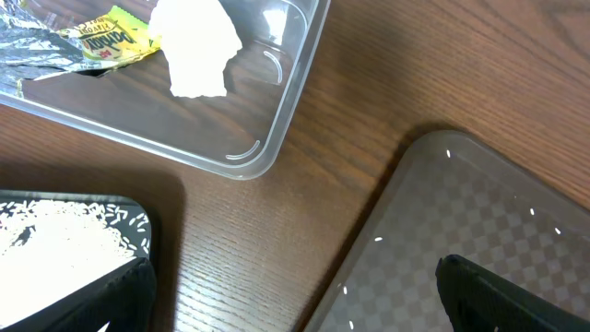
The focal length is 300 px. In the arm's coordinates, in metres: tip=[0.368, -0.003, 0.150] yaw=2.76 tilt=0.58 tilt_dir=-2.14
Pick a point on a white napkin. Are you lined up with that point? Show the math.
White napkin: at (191, 22)
Spot straight below the gripper: (272, 227)
Gap right in the image ≈ -0.065 m
Gap up in the image ≈ 0.153 m
Image right, in the arm's axes = (cos(yaw), sin(yaw)) = (cos(2.76), sin(2.76)) = (-0.928, 0.372)
Image up, in the arm's axes = (-sin(yaw), cos(yaw)) = (-0.372, -0.928)
Move = gap right × image right + gap up × image up = -0.065 × (-0.928, 0.372) + 0.153 × (-0.372, -0.928) = (0.003, -0.166) m
Target = tip + move = (0.368, -0.003) + (0.003, -0.166) = (0.371, -0.169) m
Length of the move = √(0.003² + (-0.166)²) = 0.166 m
Lined up (within 0.02 m)? 0.166 ≥ 0.02, so no
